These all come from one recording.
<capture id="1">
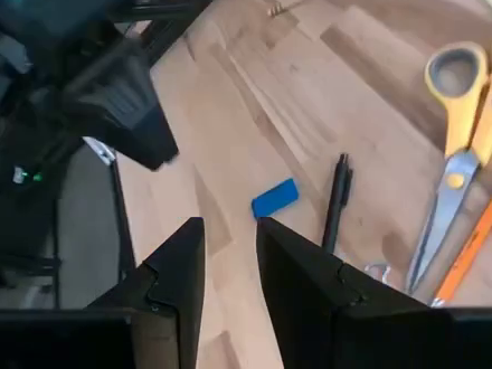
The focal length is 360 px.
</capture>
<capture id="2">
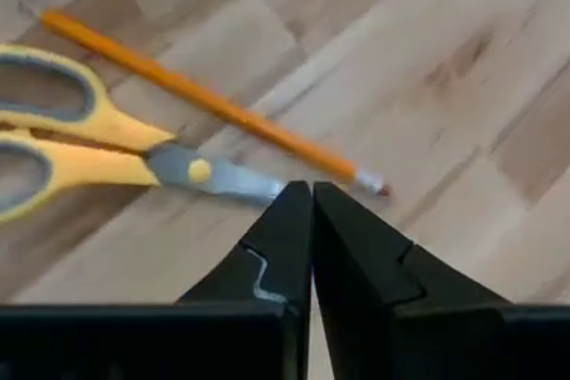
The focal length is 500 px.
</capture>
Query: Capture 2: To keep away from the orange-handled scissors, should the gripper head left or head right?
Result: Right
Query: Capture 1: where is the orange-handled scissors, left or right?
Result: Right
